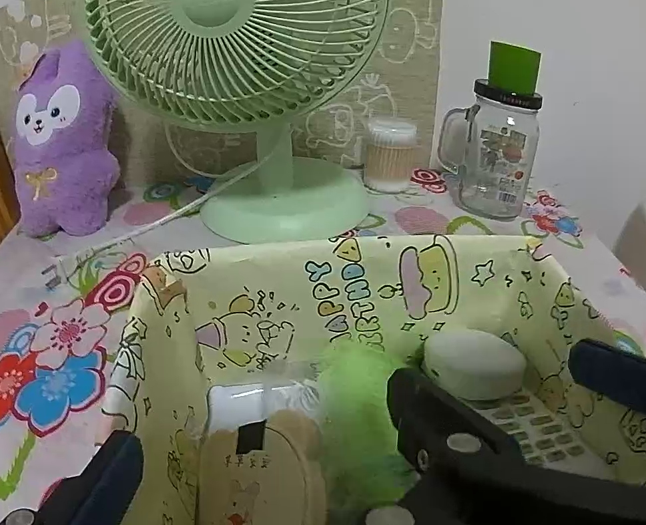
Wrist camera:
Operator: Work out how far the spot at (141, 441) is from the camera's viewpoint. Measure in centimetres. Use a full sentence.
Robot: Along the camera's viewing axis, the spot at (141, 441) is 11.7 centimeters out.
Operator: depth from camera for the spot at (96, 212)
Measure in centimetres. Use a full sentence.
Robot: Measured from the camera, the spot at (96, 212) is 39.2 centimeters away.
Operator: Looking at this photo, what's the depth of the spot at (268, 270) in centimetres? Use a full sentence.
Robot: The scene depth at the spot at (268, 270) is 18.3 centimeters.
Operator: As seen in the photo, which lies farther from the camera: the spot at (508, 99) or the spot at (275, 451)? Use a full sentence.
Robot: Of the two, the spot at (508, 99) and the spot at (275, 451), the farther is the spot at (508, 99).
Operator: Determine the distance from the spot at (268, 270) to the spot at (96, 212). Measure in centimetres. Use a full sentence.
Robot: Measured in 3D, the distance from the spot at (268, 270) to the spot at (96, 212) is 30.7 centimeters.
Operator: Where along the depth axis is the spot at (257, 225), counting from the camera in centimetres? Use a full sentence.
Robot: The picture puts the spot at (257, 225) at a depth of 37.0 centimeters.
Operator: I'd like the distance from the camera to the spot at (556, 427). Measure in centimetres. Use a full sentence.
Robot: The spot at (556, 427) sits 15.2 centimeters from the camera.
